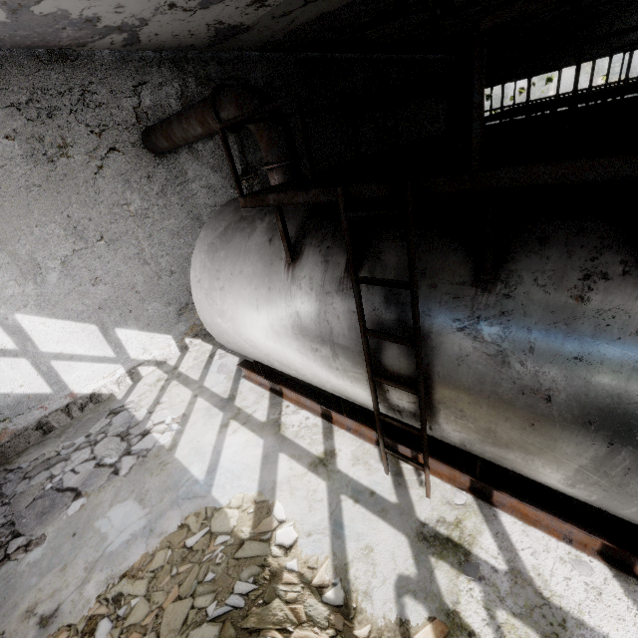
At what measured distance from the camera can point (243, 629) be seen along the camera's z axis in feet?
9.92

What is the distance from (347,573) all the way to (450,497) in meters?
1.59

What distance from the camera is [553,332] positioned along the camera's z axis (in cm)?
240

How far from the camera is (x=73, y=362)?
23.8ft

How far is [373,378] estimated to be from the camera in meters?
3.58

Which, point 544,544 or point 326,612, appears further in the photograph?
point 544,544

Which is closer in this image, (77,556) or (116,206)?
(77,556)

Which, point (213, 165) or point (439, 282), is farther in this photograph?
point (213, 165)

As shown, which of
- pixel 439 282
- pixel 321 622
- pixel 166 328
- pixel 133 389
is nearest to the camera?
pixel 439 282

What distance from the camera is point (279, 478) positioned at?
4957mm

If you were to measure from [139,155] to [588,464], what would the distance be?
9454 millimetres

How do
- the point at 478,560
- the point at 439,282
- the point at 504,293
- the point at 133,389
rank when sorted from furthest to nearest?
the point at 133,389 → the point at 478,560 → the point at 439,282 → the point at 504,293

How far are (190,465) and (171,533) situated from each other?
1149 millimetres

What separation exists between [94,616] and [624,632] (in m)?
5.61

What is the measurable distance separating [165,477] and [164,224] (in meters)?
5.94

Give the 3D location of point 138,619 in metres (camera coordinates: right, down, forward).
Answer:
(-2.09, 3.47, 3.68)

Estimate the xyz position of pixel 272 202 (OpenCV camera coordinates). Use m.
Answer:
(-0.49, -1.22, 3.35)

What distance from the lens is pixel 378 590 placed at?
3.51m

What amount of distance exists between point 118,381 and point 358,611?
24.0ft

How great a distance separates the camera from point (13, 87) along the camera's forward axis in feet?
19.0

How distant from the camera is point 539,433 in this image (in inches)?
104

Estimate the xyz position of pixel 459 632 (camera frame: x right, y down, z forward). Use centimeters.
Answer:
(136, 305, 310)

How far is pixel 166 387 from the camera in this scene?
777cm
